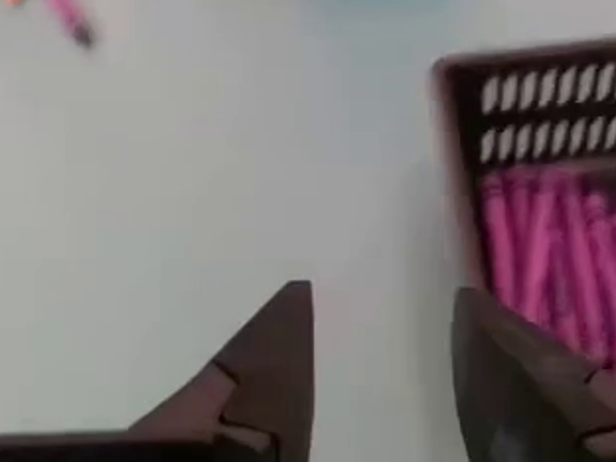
From the lens, the point at column 423, row 83 is about 29.7 cm away.
Of the point at column 380, row 403 and the point at column 322, row 192, the one sitting further away is the point at column 322, row 192.
From the lens, the point at column 307, row 38 is about 32.5 cm away.
The image puts the point at column 575, row 415 at a depth of 6.3 cm.
The distance between the camera and the point at column 164, row 168 comes out to 29.2 cm.
